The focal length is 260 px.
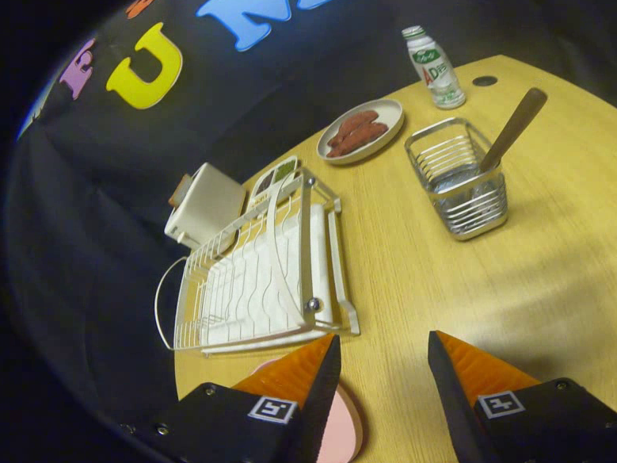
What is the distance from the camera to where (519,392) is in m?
0.05

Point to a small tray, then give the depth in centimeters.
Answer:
(276,174), 62.9 centimeters

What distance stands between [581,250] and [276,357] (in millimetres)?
396

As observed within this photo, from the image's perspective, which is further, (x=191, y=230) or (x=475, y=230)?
(x=191, y=230)

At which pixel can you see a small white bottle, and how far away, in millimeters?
(436,70), 299 millimeters

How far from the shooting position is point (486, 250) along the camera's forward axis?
209mm

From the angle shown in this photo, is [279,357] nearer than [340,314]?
No

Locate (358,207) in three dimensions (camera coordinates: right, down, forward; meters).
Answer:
(0.073, -0.041, 0.379)

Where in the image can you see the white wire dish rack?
(262, 277)

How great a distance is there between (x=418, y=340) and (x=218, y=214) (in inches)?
20.73

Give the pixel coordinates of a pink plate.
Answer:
(344, 432)

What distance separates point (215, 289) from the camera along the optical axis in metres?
0.54

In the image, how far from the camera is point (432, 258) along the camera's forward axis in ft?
0.82

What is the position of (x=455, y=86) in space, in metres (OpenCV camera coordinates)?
(0.220, -0.285, 0.316)

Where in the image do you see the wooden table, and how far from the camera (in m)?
(583, 241), 0.135 m

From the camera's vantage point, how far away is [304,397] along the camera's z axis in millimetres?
82

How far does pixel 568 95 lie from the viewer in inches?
7.64

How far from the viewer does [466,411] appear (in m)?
0.06

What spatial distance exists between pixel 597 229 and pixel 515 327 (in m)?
0.14

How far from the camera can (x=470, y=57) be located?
1.378 ft

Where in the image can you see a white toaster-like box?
(207, 203)

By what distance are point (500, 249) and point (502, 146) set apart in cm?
12.8

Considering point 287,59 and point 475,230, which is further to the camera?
point 287,59
